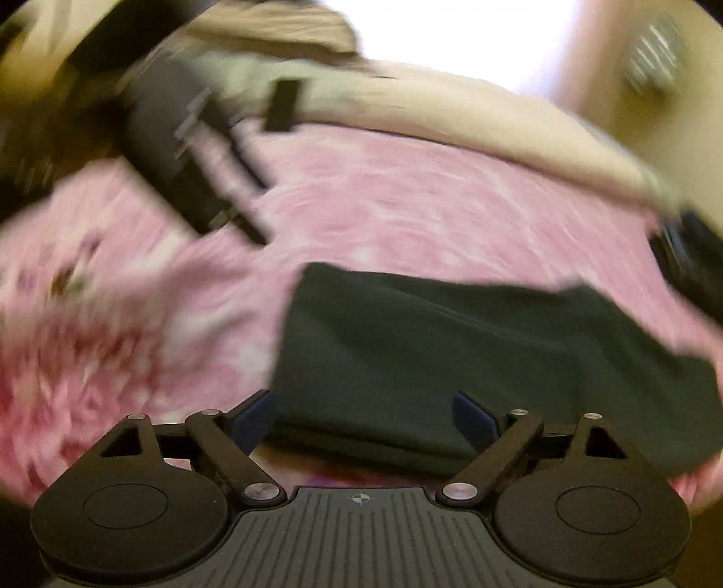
> Is the cream blanket @ (497, 121) nearer the camera than point (175, 250), or is it the reverse? Answer in a sentence.
The closer one is point (175, 250).
> Based on this photo, what's the distance between the cream blanket @ (497, 121) and the dark garment @ (475, 357)? Tell me briefly.
~621 mm
> Tell me the distance from the camera to the dark garment @ (475, 357). Answer in a sentence.
I'd say 261 mm.
> In this photo, does point (338, 77) lie less than 400 mm from the point the shot was taken from?
no
> Which sits closer to the camera, point (535, 78) or point (165, 358), in this frame? Answer in a sentence.
I'd say point (165, 358).
> What distance is point (482, 281) from the camera at? Tell me briefly.
Around 351 mm.
> Point (346, 23) is how far from the camera? Tell me briefly.
About 560 mm from the camera.
